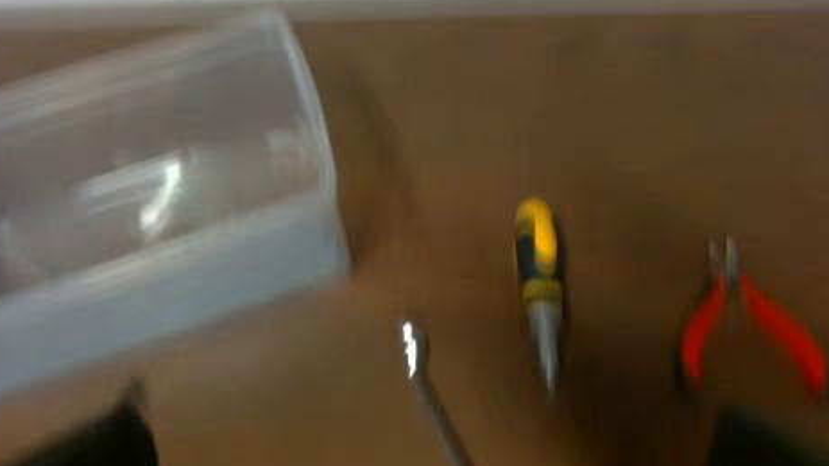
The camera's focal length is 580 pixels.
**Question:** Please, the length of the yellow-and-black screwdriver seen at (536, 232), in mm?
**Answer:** 119

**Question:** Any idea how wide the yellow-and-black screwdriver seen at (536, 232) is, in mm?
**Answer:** 26

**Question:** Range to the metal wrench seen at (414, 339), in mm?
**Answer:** 369

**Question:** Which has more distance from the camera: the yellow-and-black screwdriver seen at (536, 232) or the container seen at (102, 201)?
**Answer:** container

